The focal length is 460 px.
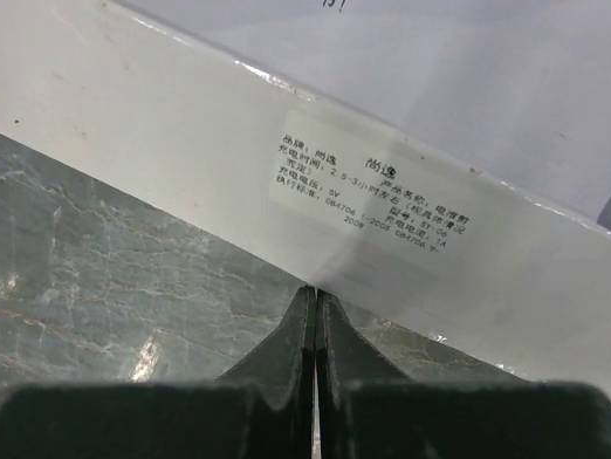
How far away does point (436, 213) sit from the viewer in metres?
0.098

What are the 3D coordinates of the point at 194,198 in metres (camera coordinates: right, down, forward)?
(-0.029, -0.008, 0.121)

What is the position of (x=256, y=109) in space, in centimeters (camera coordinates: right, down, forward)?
(-1.0, -2.5, 9.6)

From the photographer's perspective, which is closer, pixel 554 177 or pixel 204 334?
pixel 554 177

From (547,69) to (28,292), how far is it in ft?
0.657

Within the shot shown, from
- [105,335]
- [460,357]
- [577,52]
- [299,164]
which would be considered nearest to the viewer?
[577,52]

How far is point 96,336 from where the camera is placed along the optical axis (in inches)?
7.52

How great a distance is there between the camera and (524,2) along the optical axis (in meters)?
0.080

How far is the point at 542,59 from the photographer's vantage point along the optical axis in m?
0.082

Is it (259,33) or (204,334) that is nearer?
(259,33)

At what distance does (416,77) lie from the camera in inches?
3.41

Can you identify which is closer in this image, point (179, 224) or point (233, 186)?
point (233, 186)

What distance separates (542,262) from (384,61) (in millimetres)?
54

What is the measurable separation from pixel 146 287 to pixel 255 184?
93 mm

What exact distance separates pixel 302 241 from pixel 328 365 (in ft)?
0.129

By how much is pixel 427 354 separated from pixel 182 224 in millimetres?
103

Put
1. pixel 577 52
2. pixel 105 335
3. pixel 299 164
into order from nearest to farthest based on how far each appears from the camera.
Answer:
1. pixel 577 52
2. pixel 299 164
3. pixel 105 335

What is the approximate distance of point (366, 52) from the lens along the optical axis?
8.7 cm

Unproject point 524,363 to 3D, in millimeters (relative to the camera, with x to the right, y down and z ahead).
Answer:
(57, 35, 116)

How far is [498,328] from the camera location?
112mm

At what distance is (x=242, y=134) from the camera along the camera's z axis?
0.333 ft

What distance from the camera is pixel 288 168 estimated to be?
0.340 feet

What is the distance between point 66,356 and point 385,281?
0.498 ft
